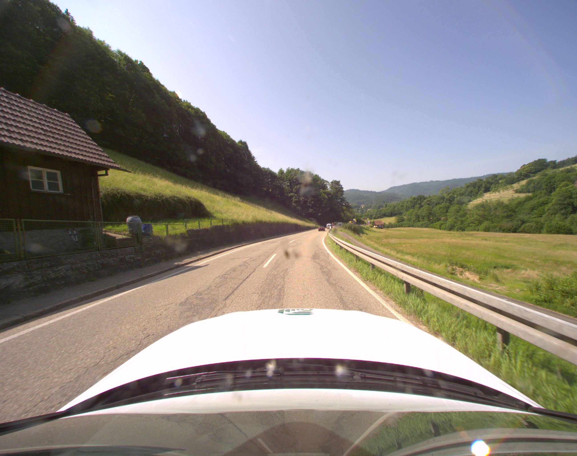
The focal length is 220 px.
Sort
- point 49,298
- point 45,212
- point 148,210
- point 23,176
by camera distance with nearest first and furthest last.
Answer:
1. point 49,298
2. point 23,176
3. point 45,212
4. point 148,210

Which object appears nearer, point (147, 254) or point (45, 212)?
point (45, 212)

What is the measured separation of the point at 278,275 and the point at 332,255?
4.79m

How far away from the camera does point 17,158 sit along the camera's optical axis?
644cm

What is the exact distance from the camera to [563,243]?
60927 mm

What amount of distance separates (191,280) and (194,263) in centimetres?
366

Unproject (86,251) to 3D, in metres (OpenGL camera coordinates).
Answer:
(-7.51, -0.87, -7.85)

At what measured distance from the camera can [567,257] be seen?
39.7m

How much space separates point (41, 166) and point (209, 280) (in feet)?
22.1

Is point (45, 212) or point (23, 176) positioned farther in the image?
point (45, 212)

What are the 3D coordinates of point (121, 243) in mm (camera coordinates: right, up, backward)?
(-6226, -600, -7847)

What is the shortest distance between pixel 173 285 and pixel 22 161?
6.10 meters

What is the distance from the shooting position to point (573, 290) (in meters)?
17.2

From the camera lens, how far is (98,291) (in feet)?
17.7

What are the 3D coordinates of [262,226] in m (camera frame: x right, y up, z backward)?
(-4.26, -0.01, -30.70)

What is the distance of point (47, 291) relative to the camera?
518 cm

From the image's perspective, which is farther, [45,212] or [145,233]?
[145,233]

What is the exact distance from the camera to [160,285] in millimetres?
6172

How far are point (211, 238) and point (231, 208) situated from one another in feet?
38.4

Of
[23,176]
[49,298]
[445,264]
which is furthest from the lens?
[445,264]

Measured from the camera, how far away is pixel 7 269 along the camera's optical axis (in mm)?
4480

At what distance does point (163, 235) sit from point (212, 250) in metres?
4.44

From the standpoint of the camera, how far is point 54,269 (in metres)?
5.44
